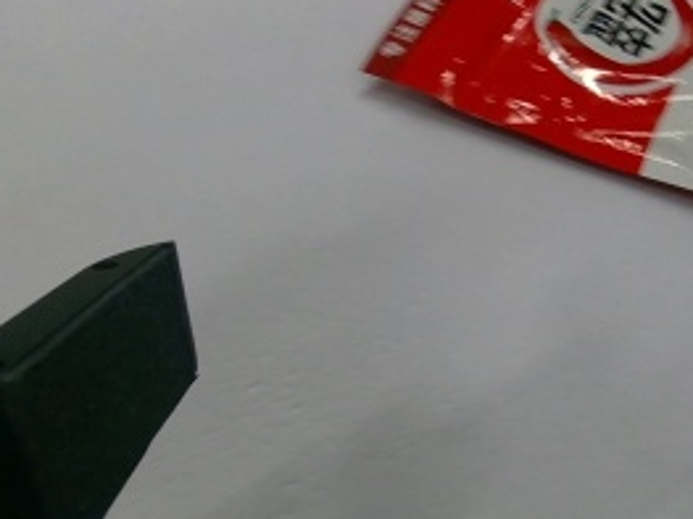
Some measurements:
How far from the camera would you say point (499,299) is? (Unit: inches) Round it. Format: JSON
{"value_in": 6}
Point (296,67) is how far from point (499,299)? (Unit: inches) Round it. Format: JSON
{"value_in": 5}
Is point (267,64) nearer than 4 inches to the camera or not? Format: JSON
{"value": false}
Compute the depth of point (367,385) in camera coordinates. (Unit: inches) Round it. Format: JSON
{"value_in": 6}
